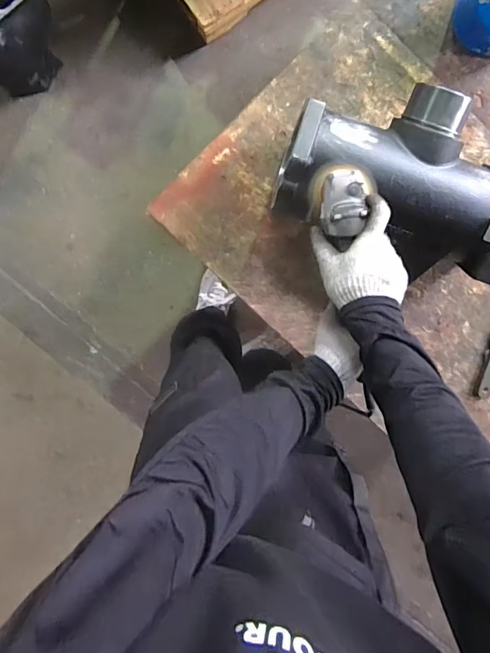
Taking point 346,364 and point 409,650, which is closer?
point 409,650

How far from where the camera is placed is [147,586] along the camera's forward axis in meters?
0.36

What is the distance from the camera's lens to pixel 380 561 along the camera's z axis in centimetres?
62.6

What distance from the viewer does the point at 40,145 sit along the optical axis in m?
1.23

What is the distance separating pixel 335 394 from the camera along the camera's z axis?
53.6 cm

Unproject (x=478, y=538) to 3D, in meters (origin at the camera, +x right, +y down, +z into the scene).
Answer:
(0.175, 0.145, 0.355)

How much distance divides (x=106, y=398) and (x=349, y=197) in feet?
3.72

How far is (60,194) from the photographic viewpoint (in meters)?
1.28

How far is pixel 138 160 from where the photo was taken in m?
1.26

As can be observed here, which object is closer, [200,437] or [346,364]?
[200,437]

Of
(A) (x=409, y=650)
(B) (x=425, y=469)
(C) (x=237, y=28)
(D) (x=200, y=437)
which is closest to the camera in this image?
(A) (x=409, y=650)

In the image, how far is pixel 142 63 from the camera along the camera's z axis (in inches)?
45.36

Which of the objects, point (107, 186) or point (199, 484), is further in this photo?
point (107, 186)

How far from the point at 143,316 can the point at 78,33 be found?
84.8 centimetres

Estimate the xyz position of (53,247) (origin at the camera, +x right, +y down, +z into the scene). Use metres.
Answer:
(-0.571, -0.263, 1.325)

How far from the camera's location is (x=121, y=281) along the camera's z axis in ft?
4.47

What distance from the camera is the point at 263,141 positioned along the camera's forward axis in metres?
0.75

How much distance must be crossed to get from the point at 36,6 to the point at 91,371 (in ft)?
3.32

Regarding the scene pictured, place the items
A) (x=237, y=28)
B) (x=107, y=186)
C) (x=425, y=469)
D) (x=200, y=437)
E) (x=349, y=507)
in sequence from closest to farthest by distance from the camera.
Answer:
(x=425, y=469) → (x=200, y=437) → (x=349, y=507) → (x=237, y=28) → (x=107, y=186)

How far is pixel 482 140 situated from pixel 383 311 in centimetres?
54.4

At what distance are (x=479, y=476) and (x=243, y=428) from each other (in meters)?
0.21

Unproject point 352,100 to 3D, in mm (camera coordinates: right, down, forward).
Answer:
(208, -436, 726)

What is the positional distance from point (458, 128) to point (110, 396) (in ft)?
4.02
